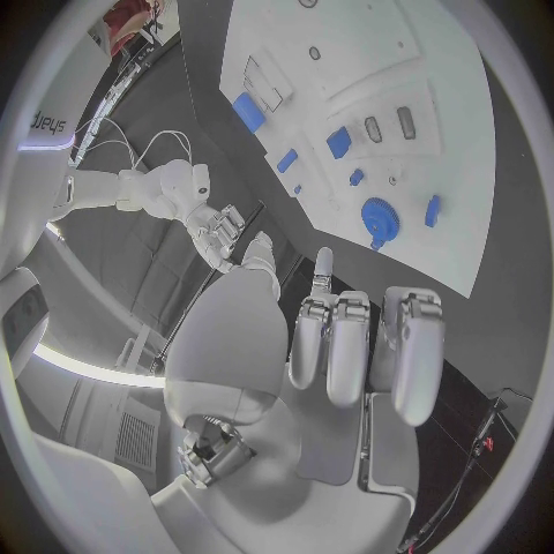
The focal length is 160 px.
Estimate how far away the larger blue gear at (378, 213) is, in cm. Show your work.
Actual size ≈ 5.4 cm
Edges: (374, 198), (387, 240)
Apparent size = √((387 - 374)² + (240 - 198)²) = 44 px
Depth = focal length · actual size / apparent size = 160 · 5.4 / 44 = 19.6 cm
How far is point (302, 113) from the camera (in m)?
0.170
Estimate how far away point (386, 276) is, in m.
0.288
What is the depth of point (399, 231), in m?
0.183
